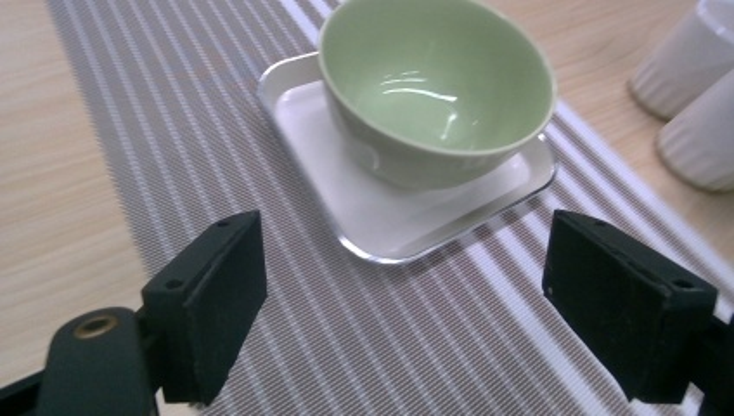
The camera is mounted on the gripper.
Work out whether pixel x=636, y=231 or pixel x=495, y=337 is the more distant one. Pixel x=636, y=231.
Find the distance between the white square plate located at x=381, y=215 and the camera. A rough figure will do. 217 mm.
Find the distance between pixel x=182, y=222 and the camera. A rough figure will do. 197 mm.
